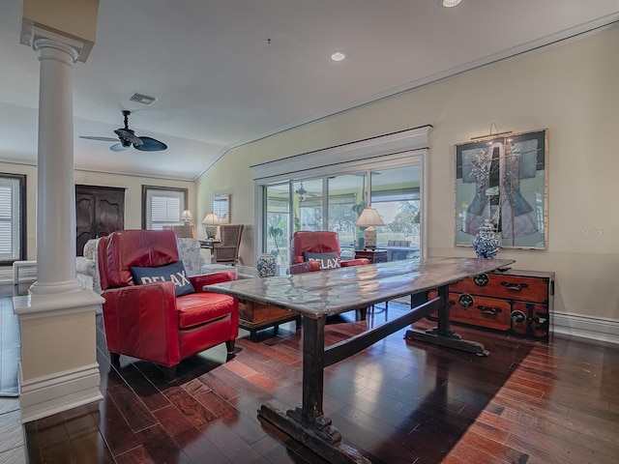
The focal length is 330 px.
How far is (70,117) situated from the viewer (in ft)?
7.33

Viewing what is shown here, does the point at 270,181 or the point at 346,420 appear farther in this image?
the point at 270,181

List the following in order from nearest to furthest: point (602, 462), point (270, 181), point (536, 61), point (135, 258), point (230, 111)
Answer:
point (602, 462), point (135, 258), point (536, 61), point (230, 111), point (270, 181)

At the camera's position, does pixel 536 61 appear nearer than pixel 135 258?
No

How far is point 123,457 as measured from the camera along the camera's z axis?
1551 millimetres

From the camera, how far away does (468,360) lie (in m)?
2.71

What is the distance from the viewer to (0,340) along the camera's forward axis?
10.4ft

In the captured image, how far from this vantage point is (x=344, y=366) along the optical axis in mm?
2604

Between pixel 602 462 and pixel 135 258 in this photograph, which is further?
pixel 135 258

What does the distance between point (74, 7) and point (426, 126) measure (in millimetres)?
3711

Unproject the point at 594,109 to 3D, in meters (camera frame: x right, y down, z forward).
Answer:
(2.77, -1.19, 3.16)

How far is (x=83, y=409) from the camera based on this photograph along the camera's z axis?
2.00 meters

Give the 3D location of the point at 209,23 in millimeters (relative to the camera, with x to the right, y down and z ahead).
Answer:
(-950, -1979, 3090)

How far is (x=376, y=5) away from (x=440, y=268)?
2307 millimetres

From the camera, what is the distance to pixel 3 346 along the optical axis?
9.93ft

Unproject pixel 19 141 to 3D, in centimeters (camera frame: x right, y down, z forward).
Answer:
(-575, -179, 646)

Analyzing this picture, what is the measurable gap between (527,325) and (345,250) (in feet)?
9.22

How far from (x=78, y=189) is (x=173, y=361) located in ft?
22.7

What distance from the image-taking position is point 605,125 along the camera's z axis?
3105 millimetres

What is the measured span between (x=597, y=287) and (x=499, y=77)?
244 cm

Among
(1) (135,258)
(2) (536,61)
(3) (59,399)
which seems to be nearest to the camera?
(3) (59,399)

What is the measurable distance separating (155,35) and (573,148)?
171 inches

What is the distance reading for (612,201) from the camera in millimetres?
3068
